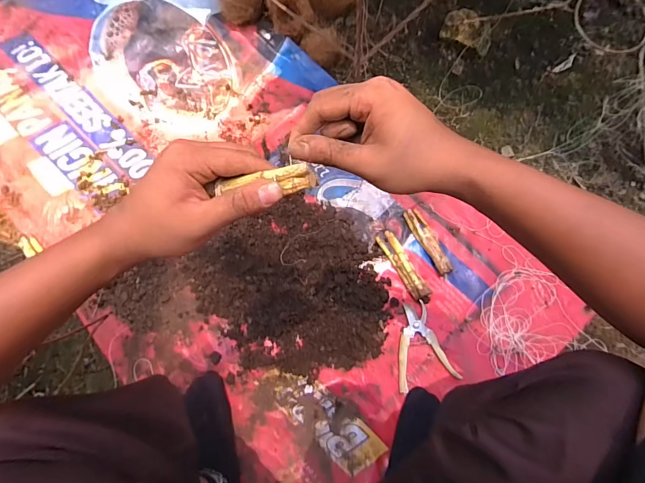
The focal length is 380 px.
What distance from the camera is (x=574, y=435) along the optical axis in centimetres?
27.8

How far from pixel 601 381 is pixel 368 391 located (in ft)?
1.45

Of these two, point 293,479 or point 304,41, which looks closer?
point 293,479

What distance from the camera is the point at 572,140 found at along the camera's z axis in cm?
81.9

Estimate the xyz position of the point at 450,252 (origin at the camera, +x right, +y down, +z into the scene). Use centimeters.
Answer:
(25.1, 2.2, 75.5)

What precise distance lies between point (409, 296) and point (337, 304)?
5.47 inches

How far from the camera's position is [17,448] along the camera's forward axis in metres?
0.27

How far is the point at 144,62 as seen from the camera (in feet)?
3.10

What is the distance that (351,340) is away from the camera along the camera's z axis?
0.70 metres

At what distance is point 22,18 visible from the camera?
0.99 metres

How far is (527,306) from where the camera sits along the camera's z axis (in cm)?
71.8

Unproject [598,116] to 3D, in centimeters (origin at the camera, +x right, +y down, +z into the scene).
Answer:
(57.9, -26.3, 80.6)

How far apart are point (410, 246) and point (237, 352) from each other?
0.40 m

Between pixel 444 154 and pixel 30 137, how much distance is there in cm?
99.2

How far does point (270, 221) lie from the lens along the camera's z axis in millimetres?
811

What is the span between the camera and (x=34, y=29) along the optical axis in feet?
3.25

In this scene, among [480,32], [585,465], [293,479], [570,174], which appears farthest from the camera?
[480,32]

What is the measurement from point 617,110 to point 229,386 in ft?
2.99

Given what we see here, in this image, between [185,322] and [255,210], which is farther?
[185,322]

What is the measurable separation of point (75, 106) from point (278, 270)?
641 millimetres

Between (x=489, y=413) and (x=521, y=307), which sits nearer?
(x=489, y=413)

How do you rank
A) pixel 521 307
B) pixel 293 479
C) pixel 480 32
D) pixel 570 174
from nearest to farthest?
pixel 293 479 < pixel 521 307 < pixel 570 174 < pixel 480 32

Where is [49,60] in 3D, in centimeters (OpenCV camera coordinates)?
(-68.0, -45.0, 95.7)
